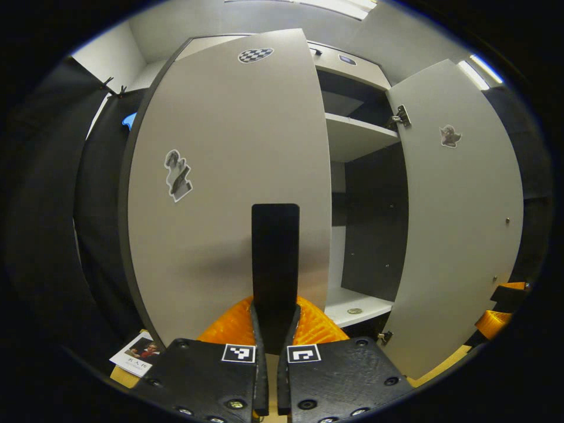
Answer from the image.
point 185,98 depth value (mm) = 198
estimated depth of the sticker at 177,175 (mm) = 198
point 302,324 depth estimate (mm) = 95
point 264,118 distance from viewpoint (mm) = 216
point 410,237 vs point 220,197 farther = point 410,237
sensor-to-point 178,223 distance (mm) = 200
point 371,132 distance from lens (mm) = 315
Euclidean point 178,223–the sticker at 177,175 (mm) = 66
